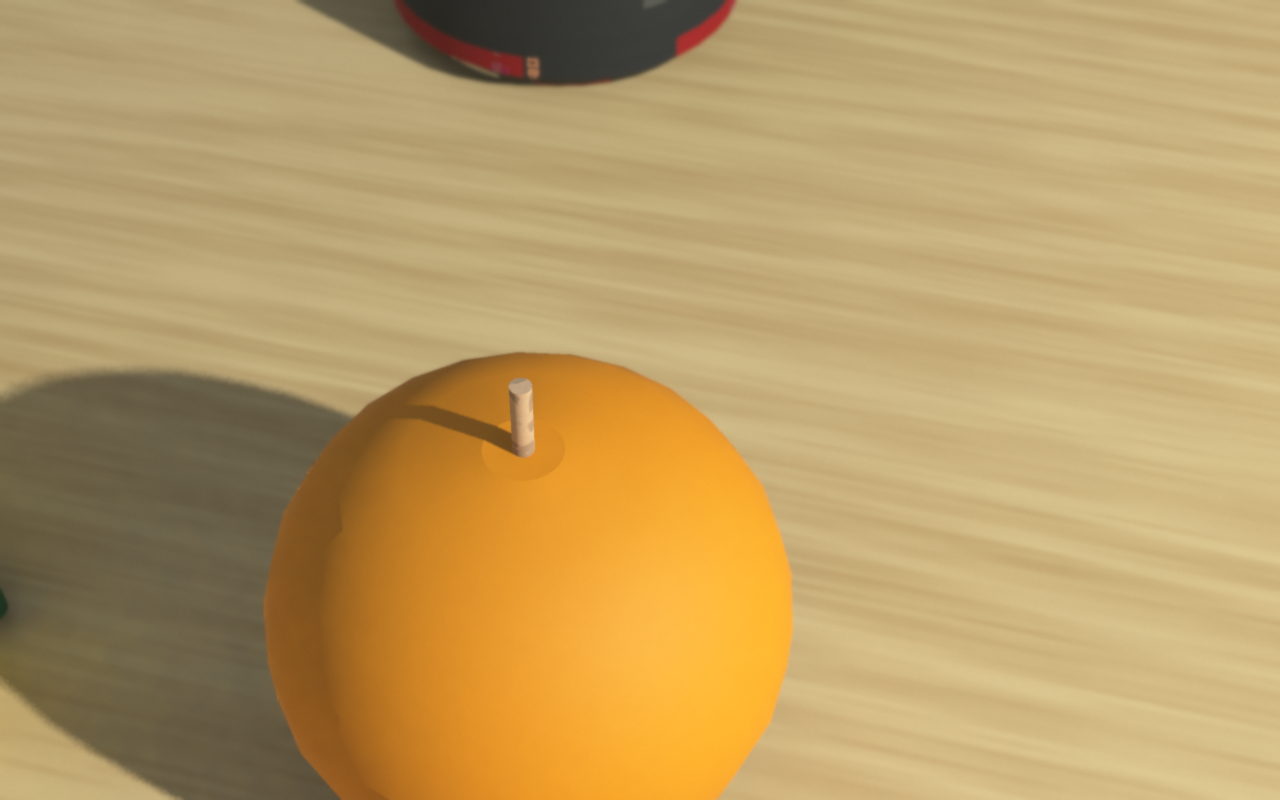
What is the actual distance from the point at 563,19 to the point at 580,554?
0.161 meters

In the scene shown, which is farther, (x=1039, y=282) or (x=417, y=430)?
(x=1039, y=282)

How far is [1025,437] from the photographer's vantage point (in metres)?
0.267

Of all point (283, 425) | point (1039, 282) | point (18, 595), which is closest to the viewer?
point (18, 595)

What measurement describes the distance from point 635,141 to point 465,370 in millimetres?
131

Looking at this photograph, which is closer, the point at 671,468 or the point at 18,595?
the point at 671,468

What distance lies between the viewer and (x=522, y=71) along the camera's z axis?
1.053 ft

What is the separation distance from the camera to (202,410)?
0.880 feet

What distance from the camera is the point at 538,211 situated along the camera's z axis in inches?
11.96

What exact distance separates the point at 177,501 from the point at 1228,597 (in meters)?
0.160

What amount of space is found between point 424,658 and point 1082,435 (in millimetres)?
134

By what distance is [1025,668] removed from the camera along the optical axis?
237mm

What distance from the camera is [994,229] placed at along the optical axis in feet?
0.993

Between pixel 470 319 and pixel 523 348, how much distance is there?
0.46 inches

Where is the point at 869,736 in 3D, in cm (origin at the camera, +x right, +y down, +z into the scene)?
(3.2, 4.7, 22.9)

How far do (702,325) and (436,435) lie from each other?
104 millimetres

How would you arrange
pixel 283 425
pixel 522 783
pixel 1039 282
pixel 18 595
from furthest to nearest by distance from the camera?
1. pixel 1039 282
2. pixel 283 425
3. pixel 18 595
4. pixel 522 783

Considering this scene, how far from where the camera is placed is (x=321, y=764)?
190mm

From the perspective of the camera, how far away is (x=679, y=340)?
0.923 feet

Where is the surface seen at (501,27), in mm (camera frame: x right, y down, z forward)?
(-26, -71, 315)

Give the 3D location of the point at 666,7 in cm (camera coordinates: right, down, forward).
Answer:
(0.5, -7.5, 31.7)

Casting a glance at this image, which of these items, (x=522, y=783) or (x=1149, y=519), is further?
(x=1149, y=519)

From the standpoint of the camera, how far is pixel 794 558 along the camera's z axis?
0.250 meters
